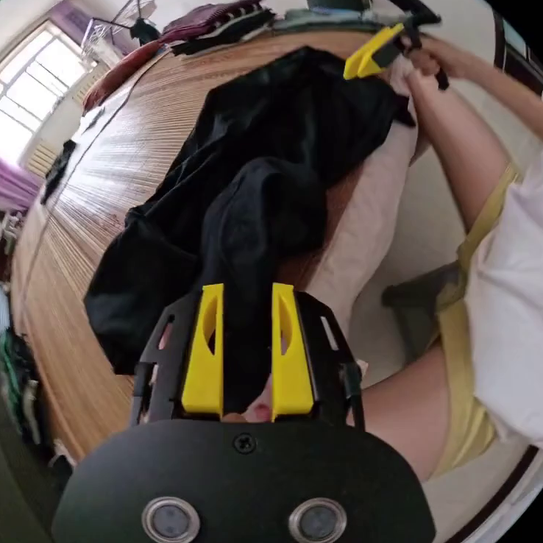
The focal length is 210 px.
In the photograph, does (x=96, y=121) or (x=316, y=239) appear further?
(x=96, y=121)

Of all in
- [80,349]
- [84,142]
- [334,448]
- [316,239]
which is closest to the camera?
[334,448]

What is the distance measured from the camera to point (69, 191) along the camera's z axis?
0.571m

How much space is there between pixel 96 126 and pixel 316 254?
135.0 cm

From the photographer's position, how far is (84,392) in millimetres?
303

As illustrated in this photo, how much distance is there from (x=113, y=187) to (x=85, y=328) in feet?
1.273

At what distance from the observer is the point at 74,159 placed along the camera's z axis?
0.687 m

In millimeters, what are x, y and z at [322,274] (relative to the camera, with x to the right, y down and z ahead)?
(62, 3, 250)

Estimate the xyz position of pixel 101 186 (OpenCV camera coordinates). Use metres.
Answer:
(-0.516, -0.277, 0.475)

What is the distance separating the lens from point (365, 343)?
742 mm

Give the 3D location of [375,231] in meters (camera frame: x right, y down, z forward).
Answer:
(0.157, -0.061, 0.292)

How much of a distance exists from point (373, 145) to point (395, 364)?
75.9 cm

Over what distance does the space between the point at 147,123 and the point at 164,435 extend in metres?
0.784

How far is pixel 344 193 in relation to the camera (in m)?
0.265

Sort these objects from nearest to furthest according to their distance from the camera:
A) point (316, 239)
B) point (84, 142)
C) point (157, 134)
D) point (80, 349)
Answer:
point (316, 239)
point (80, 349)
point (157, 134)
point (84, 142)

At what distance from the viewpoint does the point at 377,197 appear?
28.4 cm

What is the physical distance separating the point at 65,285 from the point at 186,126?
569 millimetres

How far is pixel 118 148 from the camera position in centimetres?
51.1

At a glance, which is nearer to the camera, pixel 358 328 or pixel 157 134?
pixel 157 134

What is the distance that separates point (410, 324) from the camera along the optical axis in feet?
2.002

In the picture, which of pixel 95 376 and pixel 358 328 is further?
pixel 358 328

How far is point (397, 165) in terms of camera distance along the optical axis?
0.303m

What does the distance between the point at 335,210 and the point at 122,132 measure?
2.663 feet
